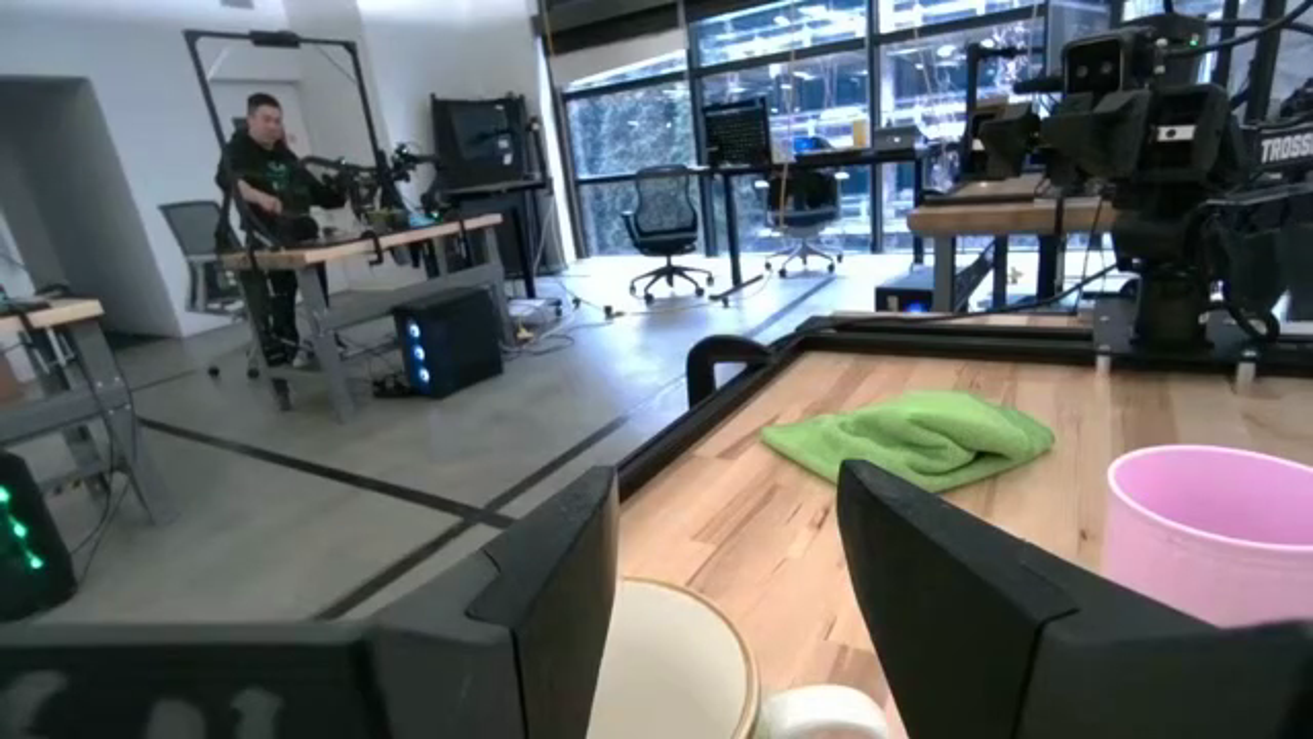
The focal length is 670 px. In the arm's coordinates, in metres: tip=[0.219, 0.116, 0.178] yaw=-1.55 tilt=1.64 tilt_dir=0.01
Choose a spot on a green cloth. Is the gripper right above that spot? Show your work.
Green cloth: pixel (940, 438)
Going straight down, the gripper lands: below the picture
Error right in the picture ≈ 0.170 m
Error up in the picture ≈ 0.333 m
Picture right, in the arm's axes = (cos(yaw), sin(yaw)) = (cos(-1.55), sin(-1.55)) = (0.021, -1.000)
Picture up, in the arm's axes = (-sin(yaw), cos(yaw)) = (1.000, 0.021)
Move = error right × picture right + error up × picture up = 0.170 × (0.021, -1.000) + 0.333 × (1.000, 0.021) = (0.337, -0.163) m
New position = tip + move = (0.219, 0.116) + (0.337, -0.163) = (0.556, -0.047) m
Distance to move = √(0.337² + (-0.163)²) = 0.374 m
Lined up (within 0.02 m)? 0.374 ≥ 0.02, so no
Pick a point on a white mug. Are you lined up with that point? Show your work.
White mug: pixel (678, 678)
Going straight down, the gripper lands: below the picture
Error right in the picture ≈ -0.014 m
Error up in the picture ≈ 0.052 m
Picture right, in the arm's axes = (cos(yaw), sin(yaw)) = (cos(-1.55), sin(-1.55)) = (0.021, -1.000)
Picture up, in the arm's axes = (-sin(yaw), cos(yaw)) = (1.000, 0.021)
Move = error right × picture right + error up × picture up = -0.014 × (0.021, -1.000) + 0.052 × (1.000, 0.021) = (0.052, 0.015) m
New position = tip + move = (0.219, 0.116) + (0.052, 0.015) = (0.271, 0.131) m
Distance to move = √(0.052² + 0.015²) = 0.054 m
Lined up (within 0.02 m)? 0.054 ≥ 0.02, so no
